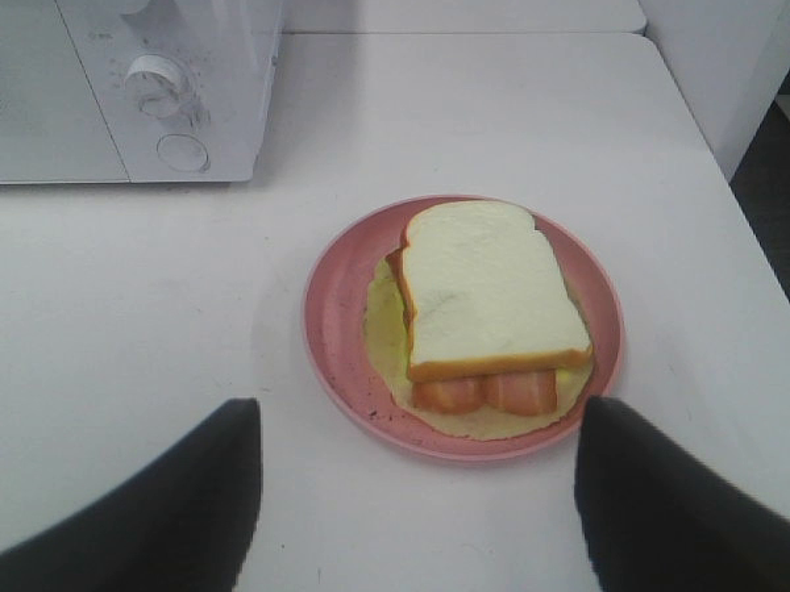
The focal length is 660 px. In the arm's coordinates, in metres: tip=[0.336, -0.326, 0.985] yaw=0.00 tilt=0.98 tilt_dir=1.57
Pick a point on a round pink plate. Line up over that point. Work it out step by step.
Round pink plate: pixel (336, 326)
Where the gripper would land: below the picture
Gap right in the picture: about -0.047 m
Gap up in the picture: about 0.181 m
Picture right, in the arm's axes = (cos(yaw), sin(yaw)) = (cos(0.00), sin(0.00)) = (1.000, 0.000)
Picture up, in the arm's axes = (-sin(yaw), cos(yaw)) = (0.000, 1.000)
Move = gap right * picture right + gap up * picture up = -0.047 * (1.000, 0.000) + 0.181 * (0.000, 1.000) = (-0.047, 0.181) m
Goal = tip + move = (0.336, -0.326) + (-0.047, 0.181) = (0.289, -0.145) m
Distance to move = sqrt((-0.047)^2 + 0.181^2) = 0.187 m
Lined up before the move (within 0.02 m)? 0.187 >= 0.02, so no
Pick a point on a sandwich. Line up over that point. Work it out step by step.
Sandwich: pixel (487, 307)
Where the gripper would land: below the picture
Gap right in the picture: about 0.049 m
Gap up in the picture: about 0.169 m
Picture right, in the arm's axes = (cos(yaw), sin(yaw)) = (cos(0.00), sin(0.00)) = (1.000, 0.000)
Picture up, in the arm's axes = (-sin(yaw), cos(yaw)) = (0.000, 1.000)
Move = gap right * picture right + gap up * picture up = 0.049 * (1.000, 0.000) + 0.169 * (0.000, 1.000) = (0.049, 0.169) m
Goal = tip + move = (0.336, -0.326) + (0.049, 0.169) = (0.385, -0.157) m
Distance to move = sqrt(0.049^2 + 0.169^2) = 0.176 m
Lined up before the move (within 0.02 m)? 0.176 >= 0.02, so no
